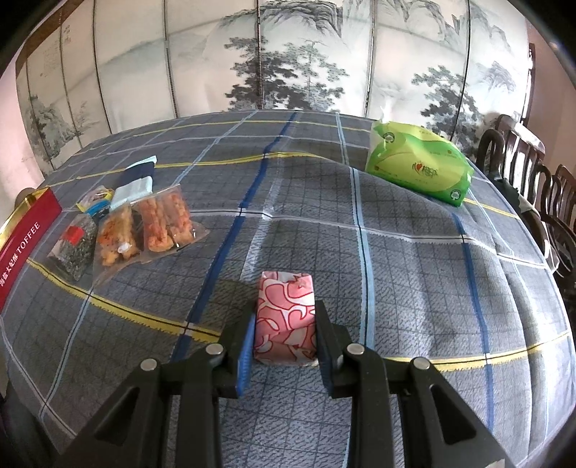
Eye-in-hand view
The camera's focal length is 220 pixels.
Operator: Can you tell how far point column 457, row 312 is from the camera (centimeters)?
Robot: 12.0 cm
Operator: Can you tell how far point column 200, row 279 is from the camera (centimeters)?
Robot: 14.1 cm
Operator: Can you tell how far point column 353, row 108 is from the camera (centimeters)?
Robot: 85.8 cm
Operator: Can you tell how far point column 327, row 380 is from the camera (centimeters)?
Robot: 7.0 cm
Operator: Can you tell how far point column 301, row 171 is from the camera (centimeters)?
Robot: 23.3 cm
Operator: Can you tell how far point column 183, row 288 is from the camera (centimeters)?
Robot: 13.7 cm
